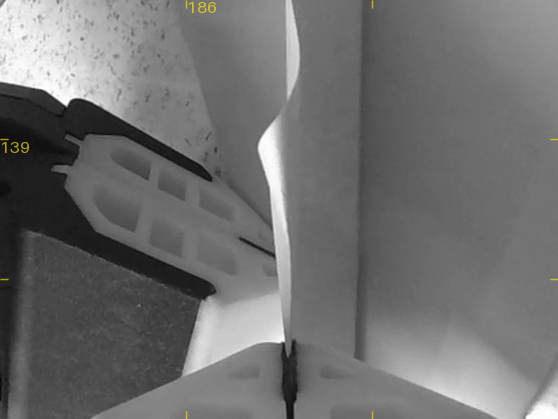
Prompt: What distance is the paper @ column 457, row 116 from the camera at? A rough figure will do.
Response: About 11 cm

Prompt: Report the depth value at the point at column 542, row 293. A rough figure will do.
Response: About 10 cm

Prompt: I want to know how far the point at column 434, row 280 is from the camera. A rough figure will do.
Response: About 11 cm

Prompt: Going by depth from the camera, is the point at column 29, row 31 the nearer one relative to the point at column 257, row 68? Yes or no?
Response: No

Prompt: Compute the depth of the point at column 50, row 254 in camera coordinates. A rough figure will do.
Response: About 9 cm

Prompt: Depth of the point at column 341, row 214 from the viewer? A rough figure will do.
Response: About 12 cm

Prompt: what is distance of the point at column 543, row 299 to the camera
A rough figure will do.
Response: About 10 cm

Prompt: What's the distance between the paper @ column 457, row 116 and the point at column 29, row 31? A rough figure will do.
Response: About 20 cm

